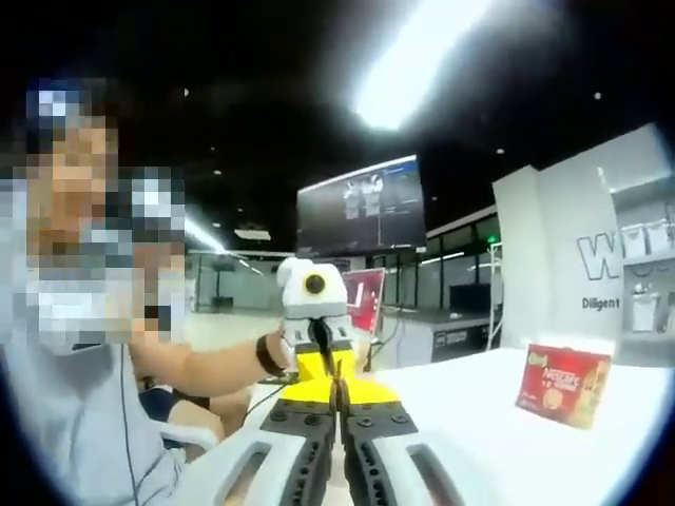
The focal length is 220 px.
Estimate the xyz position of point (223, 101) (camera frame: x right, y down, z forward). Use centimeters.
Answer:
(-106.8, -157.5, 140.1)

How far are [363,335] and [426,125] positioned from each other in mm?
2012

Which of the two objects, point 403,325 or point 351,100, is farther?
point 403,325

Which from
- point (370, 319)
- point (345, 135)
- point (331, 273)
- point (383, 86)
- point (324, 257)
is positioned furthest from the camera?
point (345, 135)

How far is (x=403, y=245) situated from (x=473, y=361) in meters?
0.596

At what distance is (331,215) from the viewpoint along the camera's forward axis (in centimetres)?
89.3

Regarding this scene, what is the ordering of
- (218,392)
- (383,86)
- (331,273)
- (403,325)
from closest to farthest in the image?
(331,273) → (218,392) → (383,86) → (403,325)

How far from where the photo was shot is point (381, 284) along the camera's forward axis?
28.81 inches

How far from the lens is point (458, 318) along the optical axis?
2174 millimetres

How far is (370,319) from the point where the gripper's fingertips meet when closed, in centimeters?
62.5

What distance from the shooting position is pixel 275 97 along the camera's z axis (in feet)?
4.800

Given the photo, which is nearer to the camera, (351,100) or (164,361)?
(164,361)

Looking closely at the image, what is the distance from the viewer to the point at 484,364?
0.706 metres

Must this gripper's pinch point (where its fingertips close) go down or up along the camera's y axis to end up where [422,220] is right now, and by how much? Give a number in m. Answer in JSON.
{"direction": "up", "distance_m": 0.215}

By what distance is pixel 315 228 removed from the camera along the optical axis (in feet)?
3.105

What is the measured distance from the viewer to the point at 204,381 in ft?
1.044

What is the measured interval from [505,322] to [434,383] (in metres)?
2.260

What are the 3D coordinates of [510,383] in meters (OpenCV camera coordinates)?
(0.541, 0.350, 0.478)

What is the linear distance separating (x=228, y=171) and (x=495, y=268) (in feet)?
11.621

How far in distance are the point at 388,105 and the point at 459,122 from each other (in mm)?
755

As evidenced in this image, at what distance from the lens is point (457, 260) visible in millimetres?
3758

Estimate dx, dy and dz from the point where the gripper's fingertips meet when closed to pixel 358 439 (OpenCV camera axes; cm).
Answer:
(-0.5, -0.3, -7.2)

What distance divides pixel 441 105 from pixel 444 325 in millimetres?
2101

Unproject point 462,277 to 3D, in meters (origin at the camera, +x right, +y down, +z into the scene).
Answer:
(2.243, 0.108, 3.611)

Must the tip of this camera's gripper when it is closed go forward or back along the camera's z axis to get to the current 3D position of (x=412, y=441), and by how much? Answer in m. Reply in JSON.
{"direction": "back", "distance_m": 0.077}

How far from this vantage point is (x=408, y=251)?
0.684 m

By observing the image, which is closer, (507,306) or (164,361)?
(164,361)
